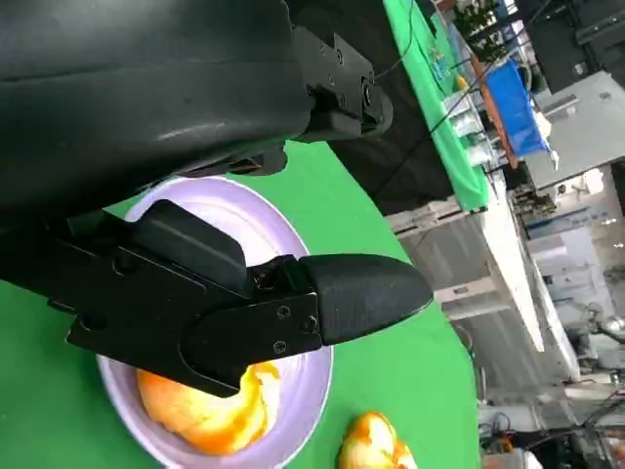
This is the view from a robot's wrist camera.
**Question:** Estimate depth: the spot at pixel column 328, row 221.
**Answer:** 44.7 centimetres

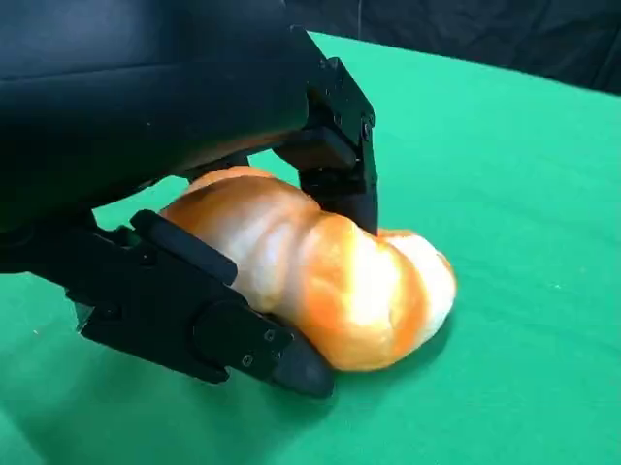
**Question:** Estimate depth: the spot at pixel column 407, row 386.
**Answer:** 12.8 centimetres

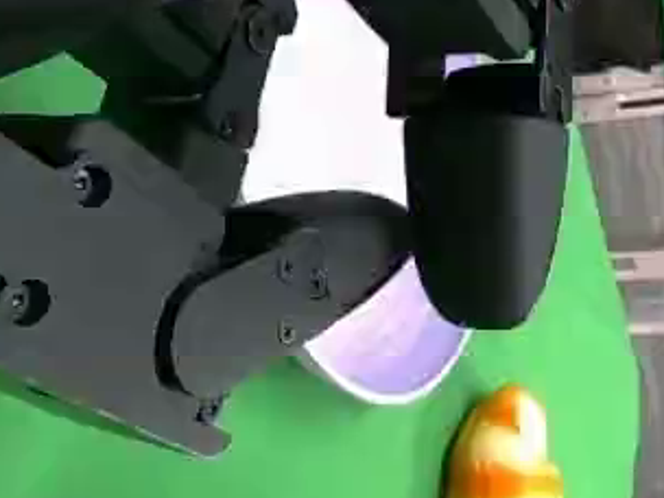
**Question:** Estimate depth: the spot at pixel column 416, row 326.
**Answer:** 33.9 centimetres

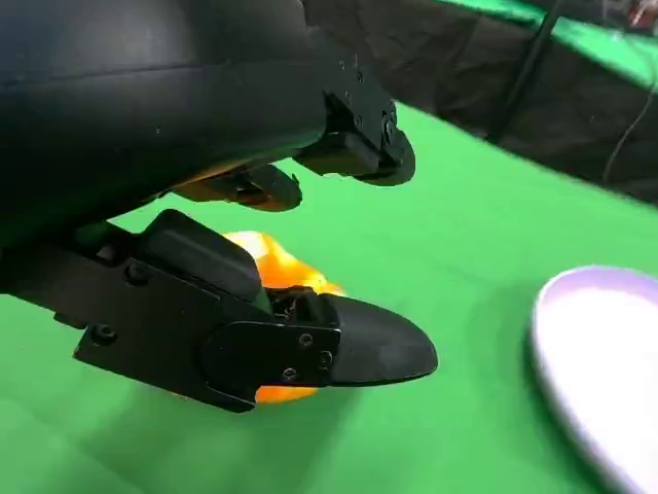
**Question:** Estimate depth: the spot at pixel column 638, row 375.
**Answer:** 25.5 centimetres

